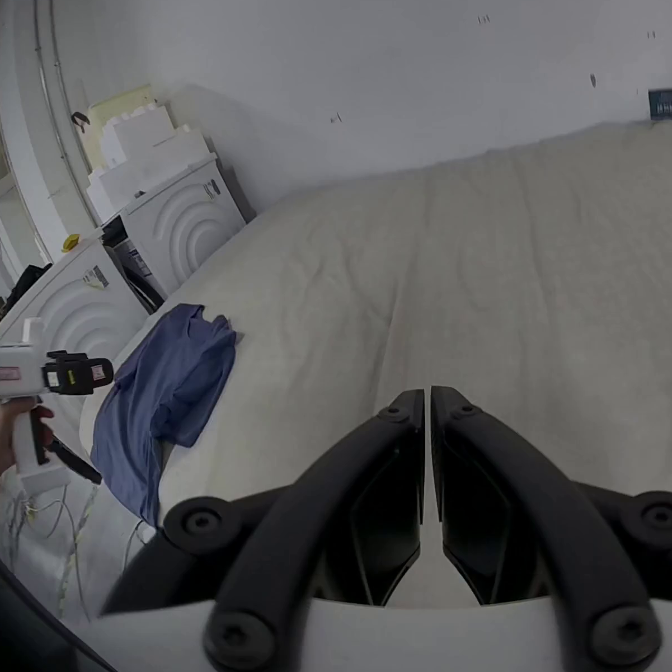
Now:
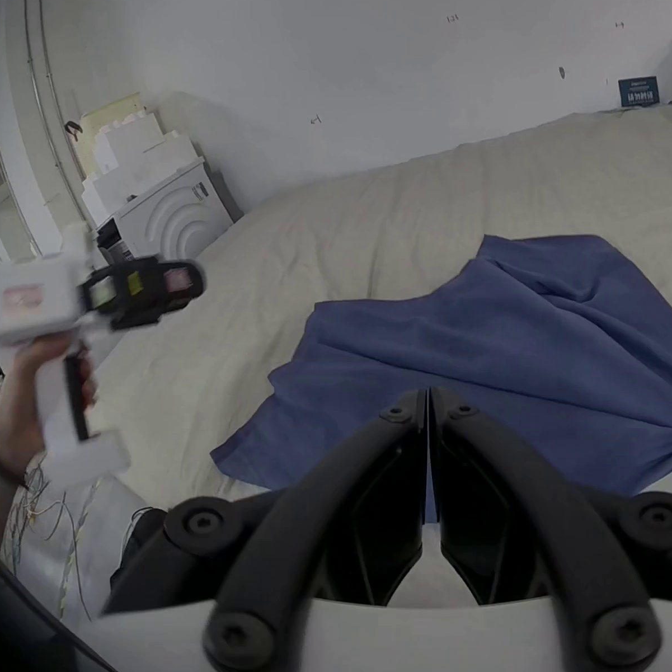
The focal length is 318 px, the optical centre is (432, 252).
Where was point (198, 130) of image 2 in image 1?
[210, 125]
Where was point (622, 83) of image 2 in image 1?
[652, 93]
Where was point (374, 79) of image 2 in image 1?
[400, 78]
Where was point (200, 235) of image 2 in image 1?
[210, 235]
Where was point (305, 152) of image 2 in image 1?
[323, 152]
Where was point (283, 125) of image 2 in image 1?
[302, 123]
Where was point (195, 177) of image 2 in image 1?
[207, 174]
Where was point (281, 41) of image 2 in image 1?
[302, 35]
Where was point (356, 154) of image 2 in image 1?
[378, 156]
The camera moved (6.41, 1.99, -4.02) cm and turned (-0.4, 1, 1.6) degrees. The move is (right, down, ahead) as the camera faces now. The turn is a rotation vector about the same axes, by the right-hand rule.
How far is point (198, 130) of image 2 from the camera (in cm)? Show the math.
Match in image 1: (210, 125)
Lens distortion: too large to triangulate
Depth ≈ 124.0 cm
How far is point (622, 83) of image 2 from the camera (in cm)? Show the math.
Match in image 1: (652, 93)
Lens distortion: too large to triangulate
Depth ≈ 96.2 cm
